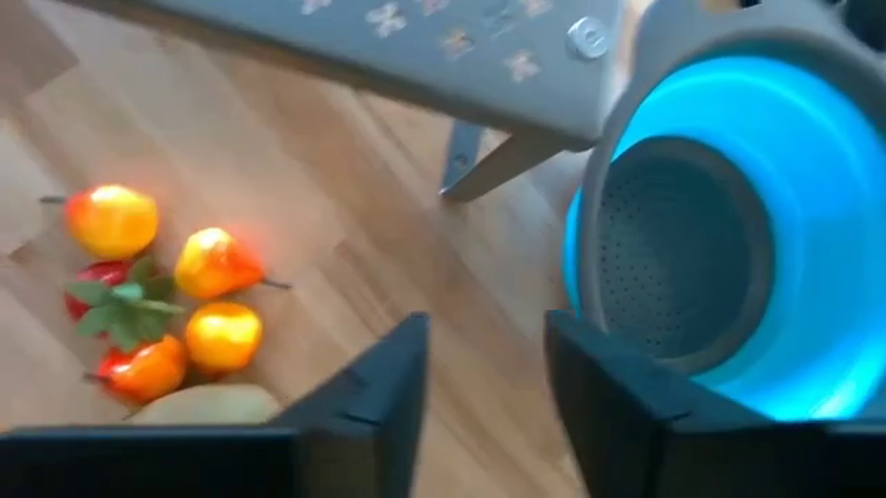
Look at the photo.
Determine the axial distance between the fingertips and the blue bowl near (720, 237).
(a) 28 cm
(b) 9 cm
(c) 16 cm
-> (c)
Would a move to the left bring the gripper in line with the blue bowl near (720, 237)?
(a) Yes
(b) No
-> (b)
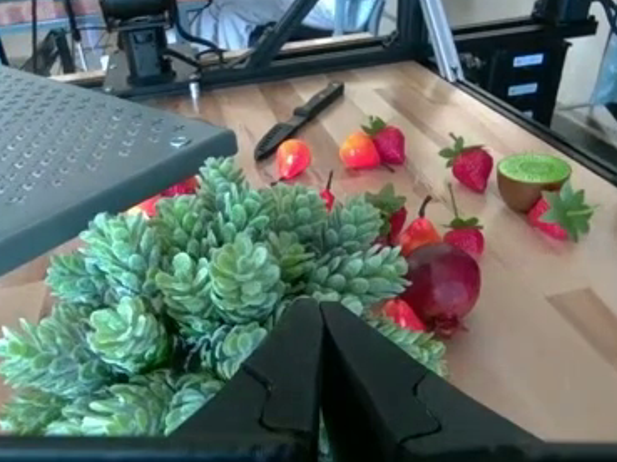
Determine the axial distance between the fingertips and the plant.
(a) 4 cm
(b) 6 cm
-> (a)
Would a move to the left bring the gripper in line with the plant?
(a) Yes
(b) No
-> (a)
